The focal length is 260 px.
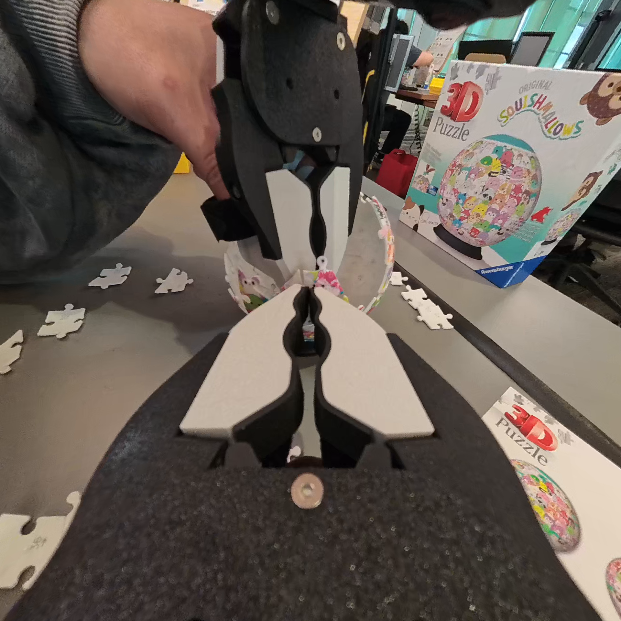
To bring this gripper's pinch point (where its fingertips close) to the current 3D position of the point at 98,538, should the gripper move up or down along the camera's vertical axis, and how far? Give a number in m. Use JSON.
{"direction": "down", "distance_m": 0.050}

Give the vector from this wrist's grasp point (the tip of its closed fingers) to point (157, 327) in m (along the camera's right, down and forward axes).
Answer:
(-0.133, 0.025, 0.085)

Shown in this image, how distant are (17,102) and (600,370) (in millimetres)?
447

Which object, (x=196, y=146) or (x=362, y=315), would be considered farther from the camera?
(x=196, y=146)

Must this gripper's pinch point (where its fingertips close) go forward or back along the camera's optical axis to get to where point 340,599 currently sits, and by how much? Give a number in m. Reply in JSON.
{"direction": "back", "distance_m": 0.105}

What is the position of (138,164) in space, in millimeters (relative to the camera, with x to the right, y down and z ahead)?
(-118, -100, 179)

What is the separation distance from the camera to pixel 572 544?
14.4cm

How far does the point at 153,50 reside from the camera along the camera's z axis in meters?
0.12

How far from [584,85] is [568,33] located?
27.477 ft

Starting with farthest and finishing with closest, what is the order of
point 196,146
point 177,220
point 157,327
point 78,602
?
point 177,220 > point 157,327 > point 196,146 > point 78,602

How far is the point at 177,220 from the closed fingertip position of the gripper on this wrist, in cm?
31.4

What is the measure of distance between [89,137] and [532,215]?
37.9 centimetres

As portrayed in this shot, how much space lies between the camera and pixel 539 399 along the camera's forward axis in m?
0.21

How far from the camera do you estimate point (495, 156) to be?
0.930 ft

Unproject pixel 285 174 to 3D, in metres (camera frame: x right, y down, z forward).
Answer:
(-0.012, -0.065, 0.124)

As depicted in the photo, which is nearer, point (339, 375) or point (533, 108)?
point (339, 375)

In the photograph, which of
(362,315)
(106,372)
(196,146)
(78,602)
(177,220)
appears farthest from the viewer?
(177,220)

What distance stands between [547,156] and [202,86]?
304 millimetres

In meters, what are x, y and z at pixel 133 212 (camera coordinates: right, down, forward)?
(-0.139, -0.077, 0.204)

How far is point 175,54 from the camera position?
0.12 meters

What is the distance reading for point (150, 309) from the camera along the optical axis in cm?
24.2

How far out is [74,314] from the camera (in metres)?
0.23

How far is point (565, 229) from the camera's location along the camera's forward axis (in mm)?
277

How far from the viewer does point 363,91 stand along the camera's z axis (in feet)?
3.91

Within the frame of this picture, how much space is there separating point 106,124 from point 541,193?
1.183 feet

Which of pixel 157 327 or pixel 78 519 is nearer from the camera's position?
pixel 78 519

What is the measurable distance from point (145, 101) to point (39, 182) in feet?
0.28
